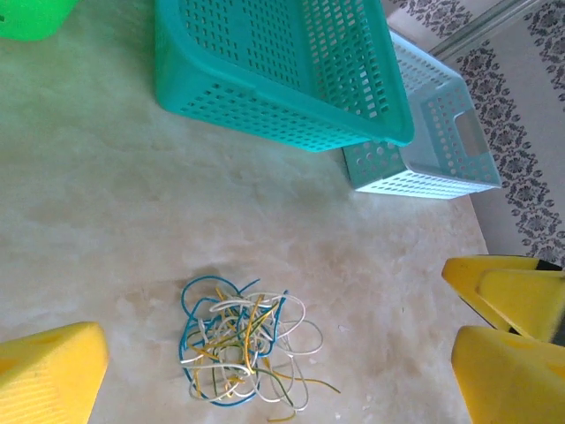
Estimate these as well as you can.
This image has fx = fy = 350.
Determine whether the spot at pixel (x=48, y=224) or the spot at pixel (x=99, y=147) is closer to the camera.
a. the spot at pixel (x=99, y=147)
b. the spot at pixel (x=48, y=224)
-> b. the spot at pixel (x=48, y=224)
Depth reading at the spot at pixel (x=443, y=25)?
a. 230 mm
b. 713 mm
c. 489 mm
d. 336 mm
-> b. 713 mm
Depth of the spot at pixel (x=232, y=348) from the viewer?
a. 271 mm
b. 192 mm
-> a. 271 mm
